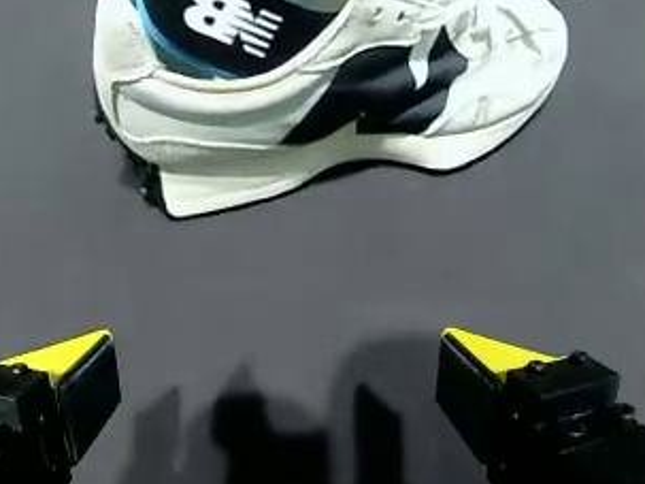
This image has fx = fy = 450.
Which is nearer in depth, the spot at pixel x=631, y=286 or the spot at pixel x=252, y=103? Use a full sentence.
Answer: Of the spot at pixel x=252, y=103 and the spot at pixel x=631, y=286, the one nearer the lens is the spot at pixel x=252, y=103.
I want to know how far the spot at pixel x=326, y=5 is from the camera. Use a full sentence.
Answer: Seen from the camera, the spot at pixel x=326, y=5 lies at a depth of 0.219 m.
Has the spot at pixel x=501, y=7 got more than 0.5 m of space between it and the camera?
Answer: No
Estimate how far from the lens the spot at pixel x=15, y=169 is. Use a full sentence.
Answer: The depth at the spot at pixel x=15, y=169 is 0.253 m.
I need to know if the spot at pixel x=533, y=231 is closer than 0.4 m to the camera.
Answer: Yes
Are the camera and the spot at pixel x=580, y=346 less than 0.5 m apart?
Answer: Yes
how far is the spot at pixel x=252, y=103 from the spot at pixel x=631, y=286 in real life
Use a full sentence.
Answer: The distance separating the spot at pixel x=631, y=286 and the spot at pixel x=252, y=103 is roughly 0.243 m.
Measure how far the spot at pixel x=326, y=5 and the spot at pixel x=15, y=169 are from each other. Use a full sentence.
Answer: The estimated distance from the spot at pixel x=15, y=169 to the spot at pixel x=326, y=5 is 0.230 m.
